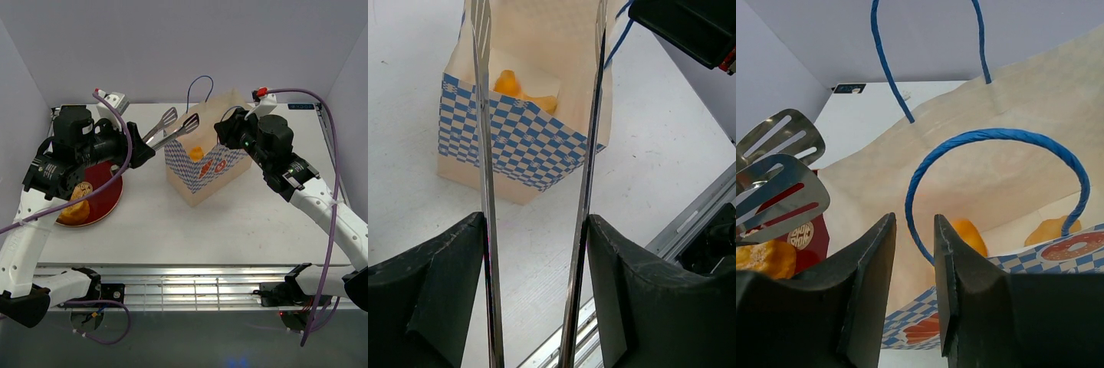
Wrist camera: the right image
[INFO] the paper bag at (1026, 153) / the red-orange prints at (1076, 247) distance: 0.173m
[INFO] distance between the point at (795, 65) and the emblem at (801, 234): 0.477m
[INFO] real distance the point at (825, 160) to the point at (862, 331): 0.699m
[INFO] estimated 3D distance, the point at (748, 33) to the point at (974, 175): 0.690m
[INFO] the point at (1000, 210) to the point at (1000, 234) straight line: 0.056m
